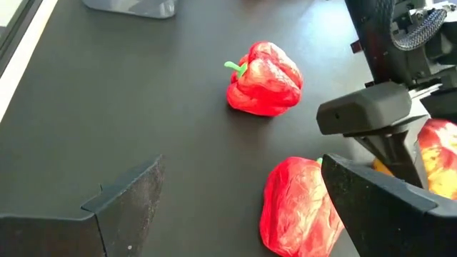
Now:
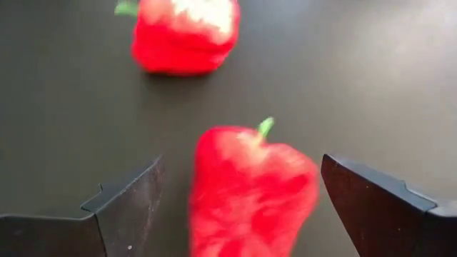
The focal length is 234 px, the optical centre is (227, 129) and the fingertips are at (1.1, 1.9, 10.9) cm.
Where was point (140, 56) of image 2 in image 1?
[233, 96]
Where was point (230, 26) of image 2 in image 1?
[297, 92]
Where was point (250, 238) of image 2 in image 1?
[311, 240]
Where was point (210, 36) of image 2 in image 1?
[285, 95]
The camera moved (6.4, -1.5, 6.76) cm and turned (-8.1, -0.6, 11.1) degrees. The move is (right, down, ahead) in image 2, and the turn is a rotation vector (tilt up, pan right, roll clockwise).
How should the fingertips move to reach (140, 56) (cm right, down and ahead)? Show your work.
Match in image 1: (233, 96)
Lens distortion: small
With the camera's turn undone = (233, 96) rotated by (8.1, 0.6, -11.1) degrees = (226, 61)
Shift in x = 226 - 140 = 86 px
Pixels from centre = 226 - 227 = -1 px
Depth = (focal length · move right - pixels from centre · move ahead) / shift = (234 · 6.4 - (-1) · 6.76) / 86 = (1497.6 - (-6.76)) / 86 = 1504.36 / 86 = 17.5 cm
Right of the camera = (x - centre x) · depth / focal length = (140 - 227) · 17.5 / 234 = -6.5 cm
Down from the camera = (y - centre y) · depth / focal length = (56 - 129) · 17.5 / 234 = -5.5 cm
Offset = (right, down, depth) - fingertips = (-6.5, -5.5, 17.5) - (1.1, 1.9, 10.9) = (-7.6, -7.4, 6.6) cm
Would closing now pinch that exact spot? no
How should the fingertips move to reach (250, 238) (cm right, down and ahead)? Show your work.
Match in image 1: (311, 240)
Lens distortion: small
With the camera's turn undone = (311, 240) rotated by (8.1, 0.6, -11.1) degrees = (325, 185)
Shift in x = 325 - 250 = 75 px
Pixels from centre = 325 - 227 = 98 px
Depth = (focal length · move right - pixels from centre · move ahead) / shift = (234 · 6.4 - 98 · 6.76) / 75 = (1497.6 - 662.48) / 75 = 835.12 / 75 = 11.1 cm
Right of the camera = (x - centre x) · depth / focal length = (250 - 227) · 11.1 / 234 = 1.1 cm
Down from the camera = (y - centre y) · depth / focal length = (238 - 129) · 11.1 / 234 = 5.2 cm
Offset = (right, down, depth) - fingertips = (1.1, 5.2, 11.1) - (1.1, 1.9, 10.9) = (0.0, 3.3, 0.2) cm
Would closing now pinch that exact spot? no
